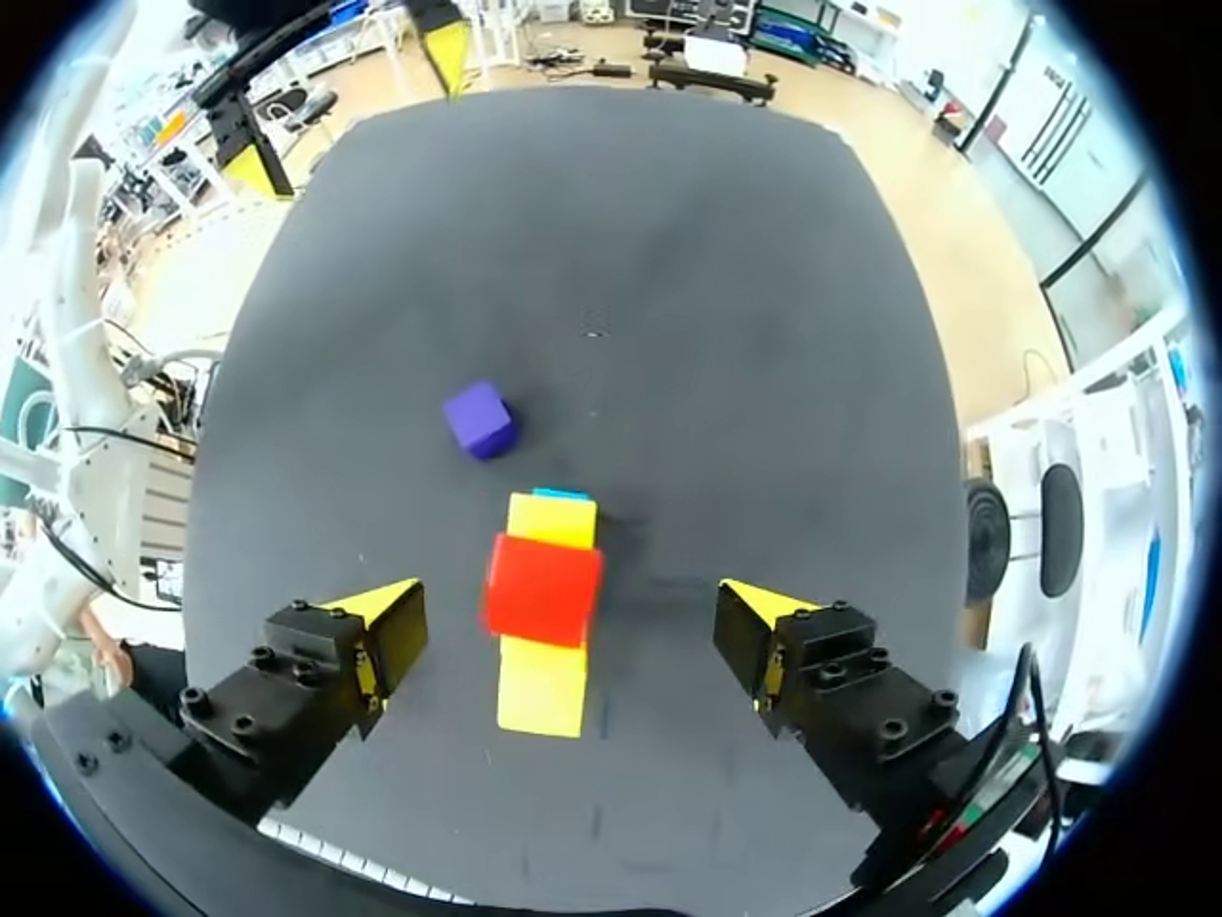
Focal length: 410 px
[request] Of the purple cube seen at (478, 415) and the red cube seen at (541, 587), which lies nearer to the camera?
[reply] That's the red cube.
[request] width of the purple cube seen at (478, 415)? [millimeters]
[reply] Approximately 33 millimeters.
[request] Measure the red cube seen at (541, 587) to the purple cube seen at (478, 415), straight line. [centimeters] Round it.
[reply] Straight line: 13 centimeters.
